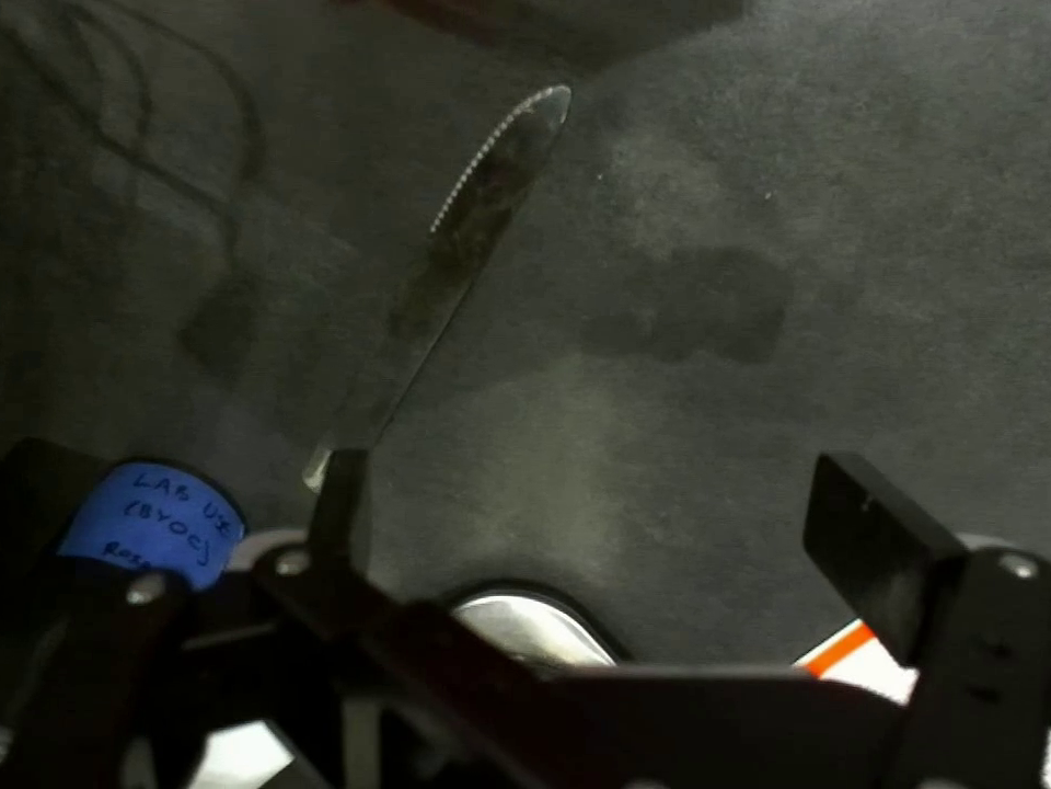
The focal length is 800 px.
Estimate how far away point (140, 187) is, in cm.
23.5
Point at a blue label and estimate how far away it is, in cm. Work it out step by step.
Location: (159, 522)
Endpoints: (84, 503), (238, 542)
Size in the image = sqrt((238 - 84)^2 + (542 - 503)^2) = 159 px
Physical size ≈ 5.4 cm
Depth = focal length * physical size / size in the image = 800 * 5.4 / 159 = 27.2 cm
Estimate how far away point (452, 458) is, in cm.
27.3
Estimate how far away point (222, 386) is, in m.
0.273
